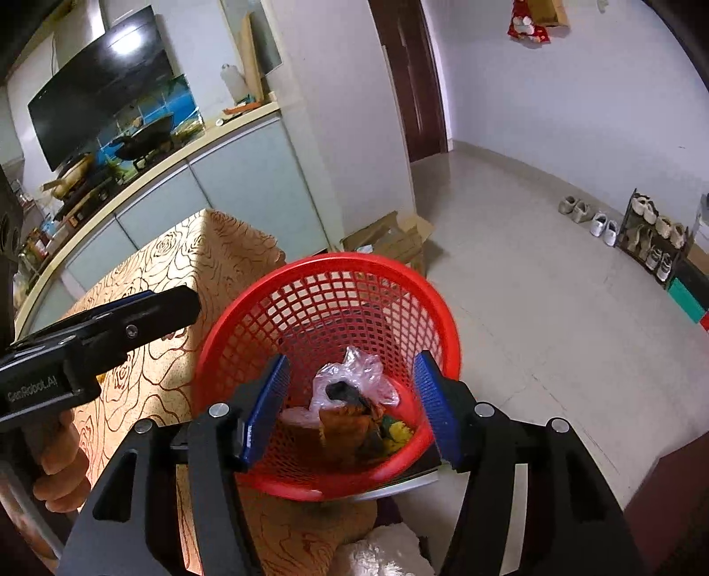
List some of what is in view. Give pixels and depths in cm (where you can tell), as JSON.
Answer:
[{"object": "brown crumpled wrapper", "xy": [344, 423], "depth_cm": 23.4}, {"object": "red mesh basket", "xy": [284, 284]}, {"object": "clear plastic bag", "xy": [359, 372]}, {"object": "green-yellow sponge", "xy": [397, 430], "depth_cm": 22.2}]

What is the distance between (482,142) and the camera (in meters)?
1.68

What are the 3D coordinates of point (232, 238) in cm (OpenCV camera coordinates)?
(-24.0, -10.6, 50.5)

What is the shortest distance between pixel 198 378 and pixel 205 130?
1.33 metres

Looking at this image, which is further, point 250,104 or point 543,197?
point 543,197

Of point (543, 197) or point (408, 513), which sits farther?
point (543, 197)

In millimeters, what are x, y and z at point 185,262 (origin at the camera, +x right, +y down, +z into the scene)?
(-227, -39, 321)

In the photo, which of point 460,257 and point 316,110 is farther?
point 460,257

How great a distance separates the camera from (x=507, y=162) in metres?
1.56

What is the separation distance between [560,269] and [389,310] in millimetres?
1116

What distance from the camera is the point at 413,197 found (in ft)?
3.36

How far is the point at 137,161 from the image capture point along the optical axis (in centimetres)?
84.6

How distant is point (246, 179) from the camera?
0.93 meters

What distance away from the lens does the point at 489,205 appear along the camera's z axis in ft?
4.40

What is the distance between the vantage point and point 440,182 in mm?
1620

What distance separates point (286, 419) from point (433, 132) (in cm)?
222.3

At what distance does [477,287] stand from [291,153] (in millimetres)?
906

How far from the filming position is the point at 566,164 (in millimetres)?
1137
